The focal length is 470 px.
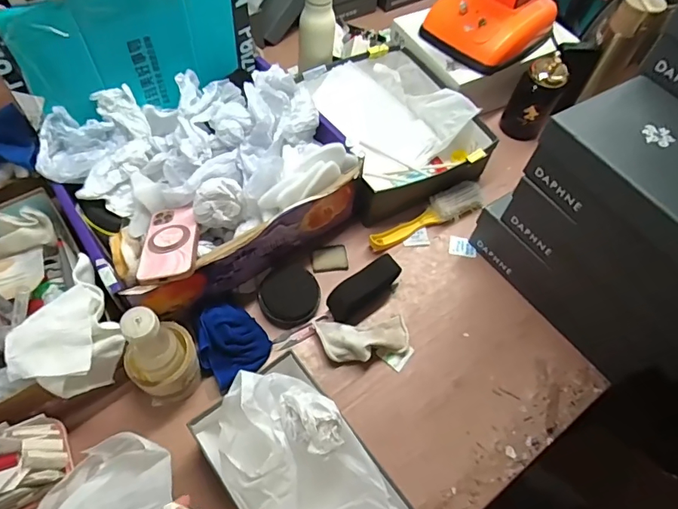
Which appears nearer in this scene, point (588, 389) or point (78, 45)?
point (78, 45)

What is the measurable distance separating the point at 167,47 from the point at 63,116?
179 mm

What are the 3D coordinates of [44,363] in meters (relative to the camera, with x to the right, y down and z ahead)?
(-0.343, 0.127, 0.523)

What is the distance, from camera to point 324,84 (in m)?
0.91

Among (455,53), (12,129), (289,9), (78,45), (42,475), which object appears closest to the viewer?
(42,475)

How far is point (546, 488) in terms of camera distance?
47.30 inches

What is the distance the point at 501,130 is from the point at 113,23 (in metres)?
0.71

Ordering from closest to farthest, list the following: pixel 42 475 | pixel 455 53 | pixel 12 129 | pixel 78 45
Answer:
pixel 42 475 → pixel 78 45 → pixel 12 129 → pixel 455 53

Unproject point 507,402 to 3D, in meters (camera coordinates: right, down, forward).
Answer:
(0.236, 0.207, 0.676)

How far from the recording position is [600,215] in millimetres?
564

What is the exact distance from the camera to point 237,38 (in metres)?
0.74

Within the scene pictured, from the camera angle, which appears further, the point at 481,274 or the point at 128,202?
the point at 481,274

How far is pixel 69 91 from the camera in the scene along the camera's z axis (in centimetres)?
63.4

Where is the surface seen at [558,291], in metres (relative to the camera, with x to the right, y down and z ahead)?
(0.315, 0.053, 0.701)

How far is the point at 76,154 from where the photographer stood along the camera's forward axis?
64.5 cm

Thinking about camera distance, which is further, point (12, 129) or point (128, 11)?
point (12, 129)

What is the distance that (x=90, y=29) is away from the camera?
0.59m

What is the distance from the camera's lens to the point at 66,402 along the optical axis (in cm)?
58.5

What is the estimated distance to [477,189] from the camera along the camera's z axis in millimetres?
831

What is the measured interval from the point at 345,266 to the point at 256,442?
0.31 meters

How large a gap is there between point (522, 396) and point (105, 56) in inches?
29.58

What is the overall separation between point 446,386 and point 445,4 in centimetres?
68.2

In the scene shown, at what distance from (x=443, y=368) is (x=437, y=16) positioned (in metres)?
0.64
